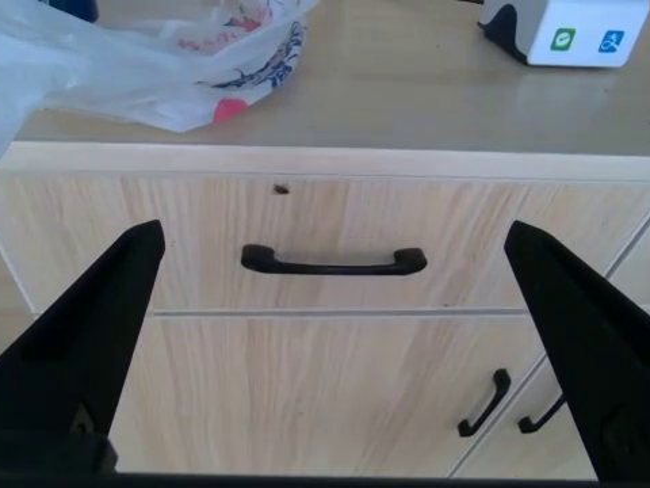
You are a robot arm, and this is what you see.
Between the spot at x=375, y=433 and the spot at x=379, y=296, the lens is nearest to the spot at x=379, y=296.
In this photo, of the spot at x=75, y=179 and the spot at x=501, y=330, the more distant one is the spot at x=501, y=330.
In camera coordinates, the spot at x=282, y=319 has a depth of 34.6 cm.
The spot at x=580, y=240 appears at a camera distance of 31.1 cm.
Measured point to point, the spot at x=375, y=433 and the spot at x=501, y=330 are 20.6 cm apart.
